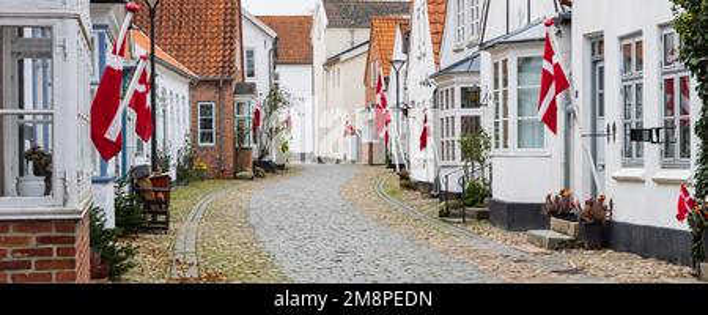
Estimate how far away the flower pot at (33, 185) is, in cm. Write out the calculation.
Edges: (17, 185), (45, 186)
Actual span ~ 19.0 cm
Span in the image = sqrt((45 - 17)**2 + (186 - 185)**2) = 28 px
Focal length ~ 1300 px
Distance from the camera = focal length * actual span / span in the image = 1300 * 19.0 / 28 = 882.1 cm
